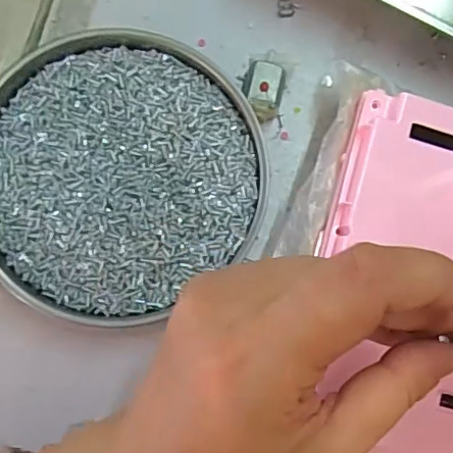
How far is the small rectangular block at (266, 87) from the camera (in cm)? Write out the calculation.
Opposite edges: (272, 62), (260, 123)
True size ≈ 3.2 cm
Apparent size = √((272 − 260)² + (123 − 62)²) = 62 px
Focal length ≈ 570 px
Distance = focal length × true size / apparent size = 570 × 3.2 / 62 = 29.4 cm
